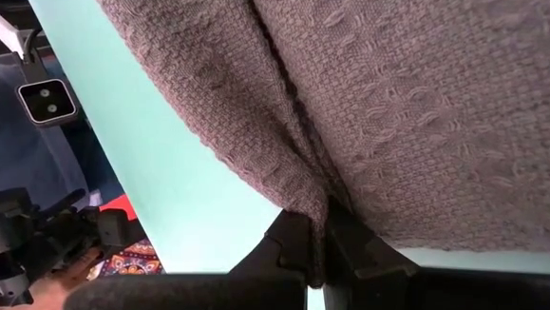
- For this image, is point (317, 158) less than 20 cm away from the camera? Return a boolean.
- True
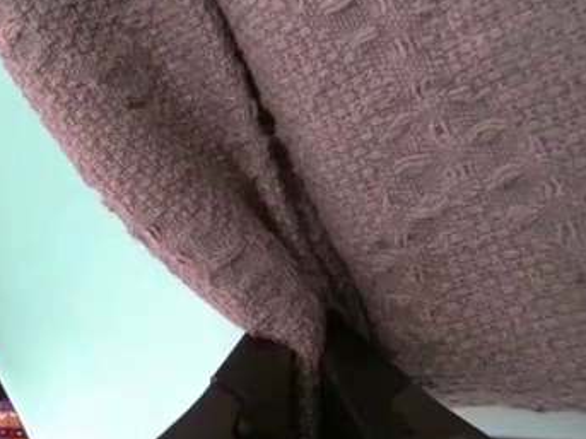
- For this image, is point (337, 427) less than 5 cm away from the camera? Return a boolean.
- False
